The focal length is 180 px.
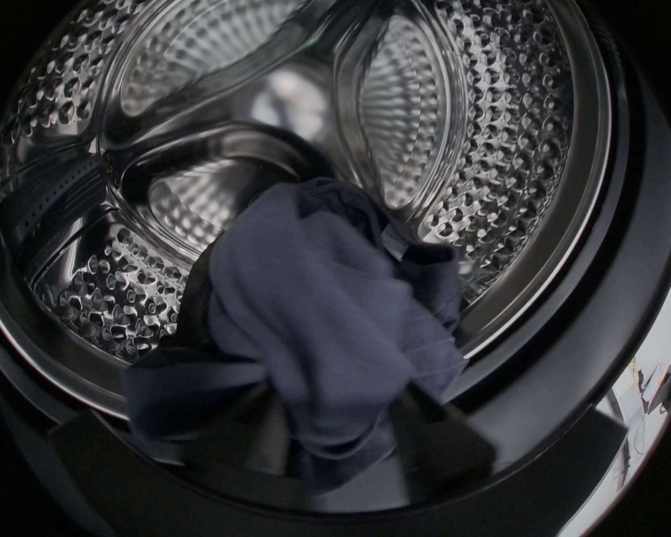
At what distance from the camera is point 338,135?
0.170 meters

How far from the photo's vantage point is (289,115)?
141 mm

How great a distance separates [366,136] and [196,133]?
18.5cm

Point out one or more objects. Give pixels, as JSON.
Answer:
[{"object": "perforated steel drum", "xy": [503, 140]}]

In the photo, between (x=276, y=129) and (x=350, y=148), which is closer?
(x=276, y=129)

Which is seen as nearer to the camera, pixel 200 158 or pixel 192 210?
pixel 200 158

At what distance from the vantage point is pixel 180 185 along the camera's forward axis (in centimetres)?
15.8

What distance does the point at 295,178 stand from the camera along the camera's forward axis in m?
0.192

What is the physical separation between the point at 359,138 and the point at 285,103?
90 millimetres

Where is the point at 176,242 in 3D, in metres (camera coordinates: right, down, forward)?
(-0.217, -0.035, 0.196)

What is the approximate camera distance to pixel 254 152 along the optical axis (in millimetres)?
161

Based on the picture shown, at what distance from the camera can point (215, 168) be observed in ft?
0.520

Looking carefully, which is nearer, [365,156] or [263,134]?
[263,134]

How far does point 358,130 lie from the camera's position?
174 mm

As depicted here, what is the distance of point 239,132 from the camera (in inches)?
5.52

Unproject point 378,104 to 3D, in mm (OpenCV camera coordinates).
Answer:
(51, -193, 166)

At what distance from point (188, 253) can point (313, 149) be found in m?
0.215

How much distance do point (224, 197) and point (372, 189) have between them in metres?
0.187
